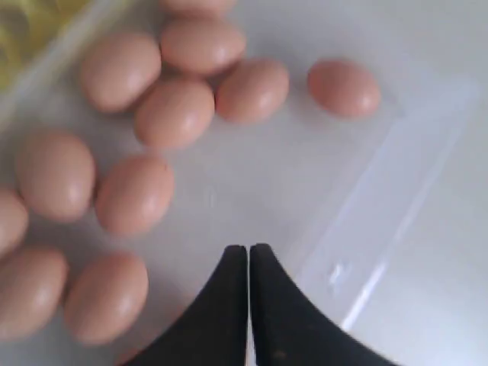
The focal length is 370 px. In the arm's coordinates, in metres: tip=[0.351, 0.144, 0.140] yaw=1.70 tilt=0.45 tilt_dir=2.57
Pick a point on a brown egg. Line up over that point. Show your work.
Brown egg: pixel (33, 276)
Where the gripper would land: (175, 209)
Offset right in the picture ≈ -0.082 m
Offset up in the picture ≈ -0.030 m
Picture right, in the arm's axes = (cos(yaw), sin(yaw)) = (cos(1.70), sin(1.70)) = (-0.129, 0.992)
Picture up, in the arm's axes = (-sin(yaw), cos(yaw)) = (-0.992, -0.129)
Move = offset right · picture right + offset up · picture up = -0.082 · (-0.129, 0.992) + (-0.030) · (-0.992, -0.129) = (0.040, -0.077) m
Goal = tip + move = (0.351, 0.144) + (0.040, -0.077) = (0.391, 0.067) m
Length of the move = √(0.040² + (-0.077)²) = 0.087 m
Already lined up (within 0.02 m)? 0.087 ≥ 0.02, so no
